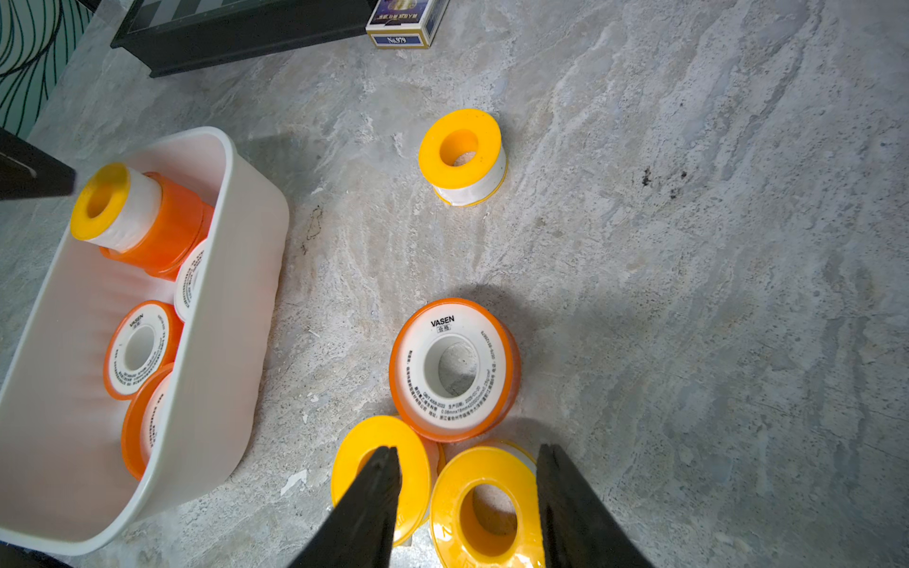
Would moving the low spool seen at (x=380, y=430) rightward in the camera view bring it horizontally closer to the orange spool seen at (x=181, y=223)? no
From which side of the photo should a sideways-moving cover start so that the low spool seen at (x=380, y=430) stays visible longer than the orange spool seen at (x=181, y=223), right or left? left
